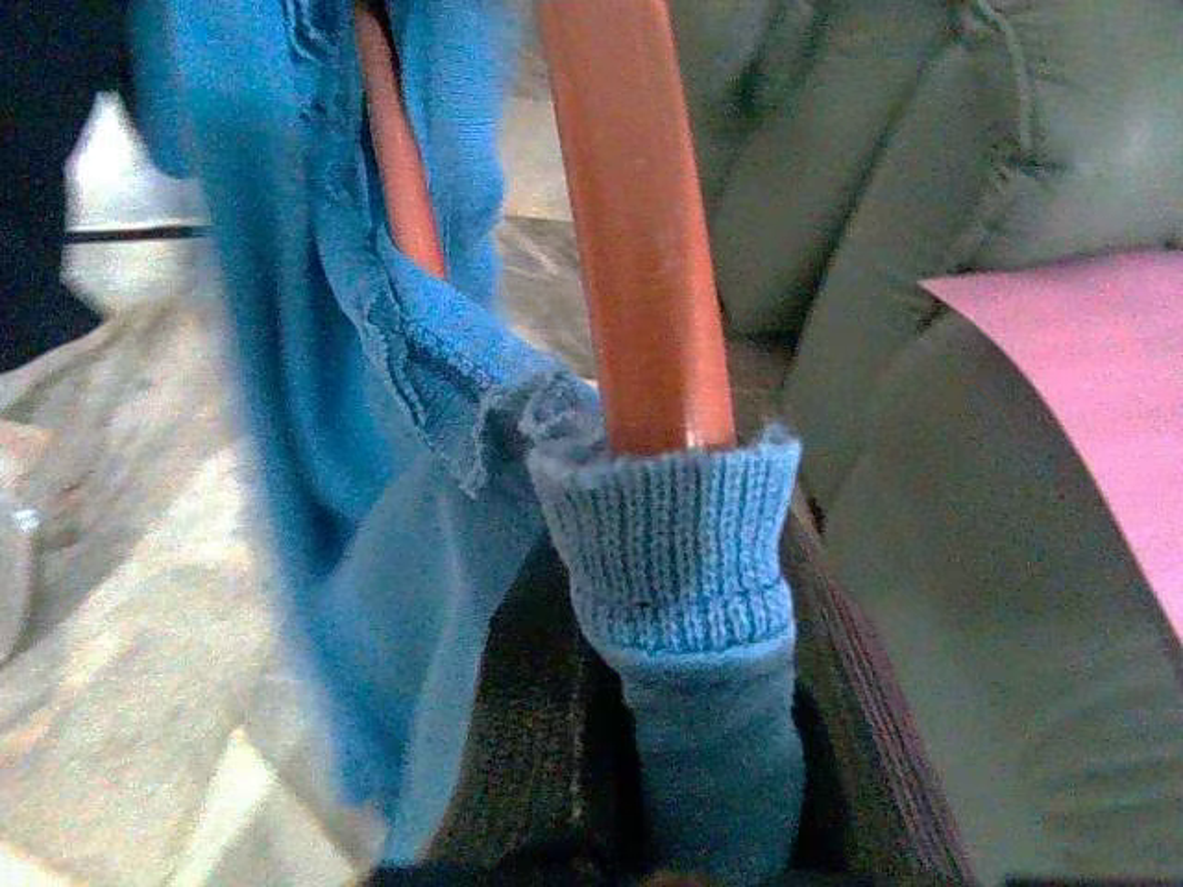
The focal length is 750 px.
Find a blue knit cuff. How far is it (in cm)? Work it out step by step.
Position in the image: (668, 540)
Edges: (559, 550), (779, 539)
Apparent size = sqrt((779 - 559)^2 + (550 - 539)^2) = 220 px
True size ≈ 1.7 cm
Distance from the camera = focal length * true size / apparent size = 750 * 1.7 / 220 = 5.8 cm
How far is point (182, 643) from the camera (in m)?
0.682
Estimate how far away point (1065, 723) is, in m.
0.477
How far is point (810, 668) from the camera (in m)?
0.063
